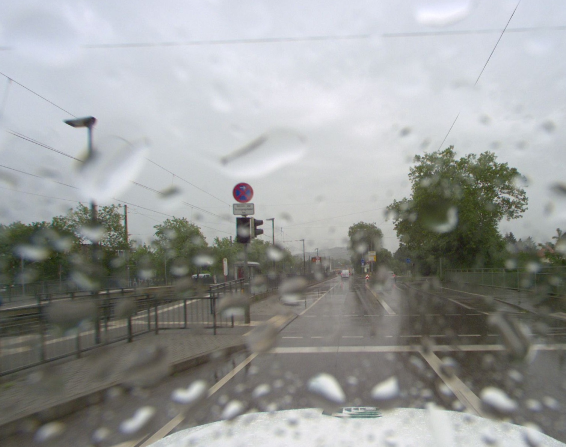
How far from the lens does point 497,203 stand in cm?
3075

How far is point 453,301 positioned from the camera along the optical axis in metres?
15.4

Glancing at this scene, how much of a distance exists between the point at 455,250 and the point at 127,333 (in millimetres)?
34872

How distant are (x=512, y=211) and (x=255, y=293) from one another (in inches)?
1138

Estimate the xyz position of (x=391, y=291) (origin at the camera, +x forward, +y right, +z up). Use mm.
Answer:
(50053, 15680, -9572)

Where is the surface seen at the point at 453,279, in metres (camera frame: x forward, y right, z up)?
(33.46, 16.99, -5.37)

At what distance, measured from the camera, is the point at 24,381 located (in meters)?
5.21

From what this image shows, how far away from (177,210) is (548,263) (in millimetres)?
16265

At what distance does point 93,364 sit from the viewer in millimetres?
5940

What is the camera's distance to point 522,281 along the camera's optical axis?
687 inches

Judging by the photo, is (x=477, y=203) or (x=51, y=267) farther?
(x=51, y=267)

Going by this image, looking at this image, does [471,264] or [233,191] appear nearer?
[233,191]

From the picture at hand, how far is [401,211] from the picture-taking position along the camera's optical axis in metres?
37.2

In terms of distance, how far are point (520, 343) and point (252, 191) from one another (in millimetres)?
7998

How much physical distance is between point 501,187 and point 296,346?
1368 inches

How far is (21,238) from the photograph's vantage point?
1605 inches

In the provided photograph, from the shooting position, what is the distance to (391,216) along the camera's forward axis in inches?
1507

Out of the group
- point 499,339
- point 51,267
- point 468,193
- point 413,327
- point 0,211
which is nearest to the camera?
point 499,339

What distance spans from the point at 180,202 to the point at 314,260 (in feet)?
151

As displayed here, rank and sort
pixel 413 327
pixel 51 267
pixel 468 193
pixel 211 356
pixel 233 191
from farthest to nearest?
pixel 51 267 > pixel 468 193 > pixel 233 191 > pixel 413 327 > pixel 211 356

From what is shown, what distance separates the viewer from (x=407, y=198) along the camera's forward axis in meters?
39.4

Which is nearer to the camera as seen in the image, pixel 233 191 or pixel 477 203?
pixel 233 191

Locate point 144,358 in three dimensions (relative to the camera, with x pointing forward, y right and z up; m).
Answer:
(6.26, -2.23, -2.22)
